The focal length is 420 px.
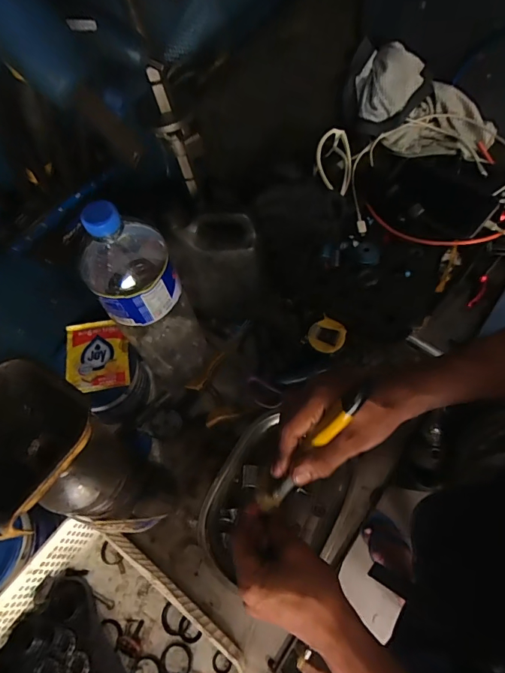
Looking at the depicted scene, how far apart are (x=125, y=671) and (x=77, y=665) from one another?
5.5cm

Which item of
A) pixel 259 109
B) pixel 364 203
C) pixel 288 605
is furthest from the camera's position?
pixel 364 203

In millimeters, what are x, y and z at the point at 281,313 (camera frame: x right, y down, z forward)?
(45, -35, 647)

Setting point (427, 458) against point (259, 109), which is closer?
point (259, 109)

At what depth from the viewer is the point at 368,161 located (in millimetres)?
676

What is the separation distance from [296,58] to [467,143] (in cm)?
30.9

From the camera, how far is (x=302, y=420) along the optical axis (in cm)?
38.5

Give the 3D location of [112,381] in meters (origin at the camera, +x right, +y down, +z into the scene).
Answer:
(-0.171, 0.055, 0.511)

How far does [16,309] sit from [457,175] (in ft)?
2.014

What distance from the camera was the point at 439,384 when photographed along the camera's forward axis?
392 millimetres

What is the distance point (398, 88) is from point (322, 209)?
0.884 feet

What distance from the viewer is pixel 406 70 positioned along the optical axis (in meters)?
0.616

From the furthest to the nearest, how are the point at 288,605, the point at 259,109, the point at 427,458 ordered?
the point at 427,458, the point at 259,109, the point at 288,605

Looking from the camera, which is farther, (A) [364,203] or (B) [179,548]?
(A) [364,203]

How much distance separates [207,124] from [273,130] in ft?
0.409

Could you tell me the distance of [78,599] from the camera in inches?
18.90

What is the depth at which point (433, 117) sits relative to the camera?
656 mm

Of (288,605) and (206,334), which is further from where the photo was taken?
(206,334)

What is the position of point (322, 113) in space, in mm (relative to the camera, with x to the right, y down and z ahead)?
(104, -334, 628)

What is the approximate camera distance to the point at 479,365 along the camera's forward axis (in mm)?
393

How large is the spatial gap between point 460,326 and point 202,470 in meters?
0.415

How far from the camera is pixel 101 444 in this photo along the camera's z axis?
35.7cm

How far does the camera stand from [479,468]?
933 mm
